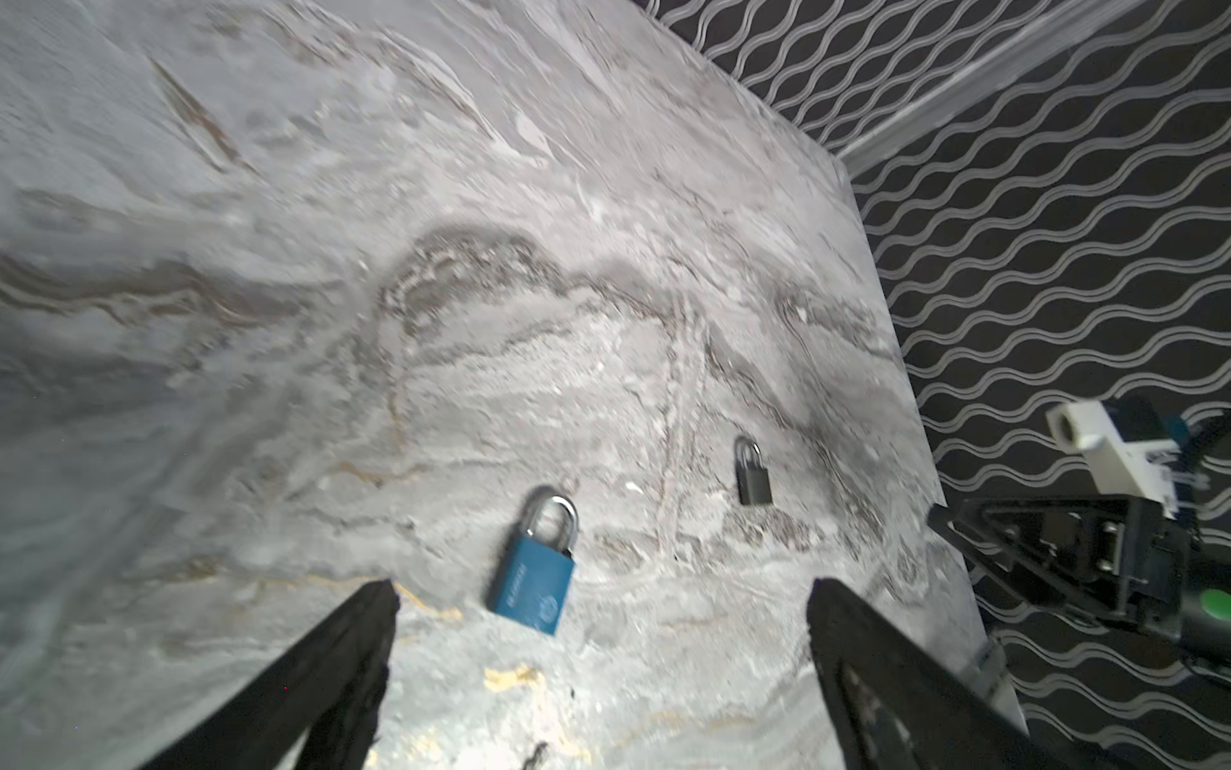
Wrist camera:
The smaller black padlock at pixel x=750, y=471 is how far from the camera? Round it. 0.35m
Any idea how wide the blue padlock at pixel x=532, y=581 is? Round it. 0.04m
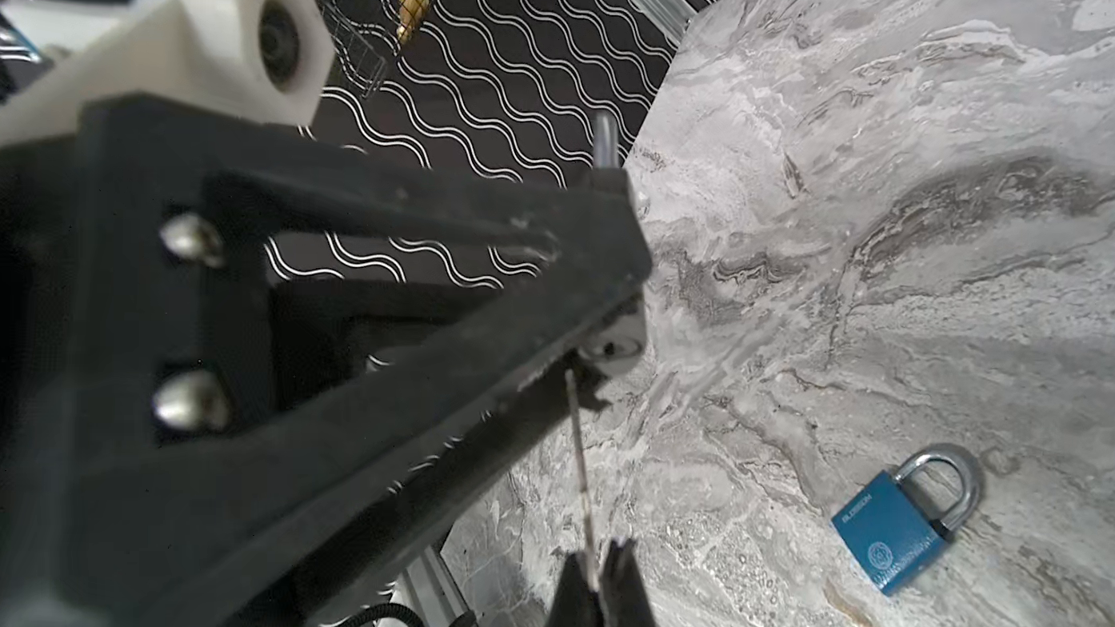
The padlock at pixel x=894, y=540 is how far from the camera? Round it. 0.23m
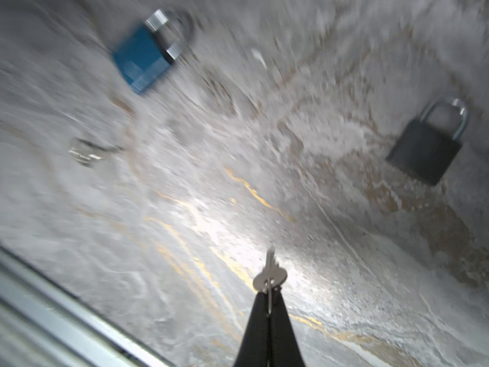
The small metal key at pixel x=271, y=278 is how far from the camera? Round it. 0.10m
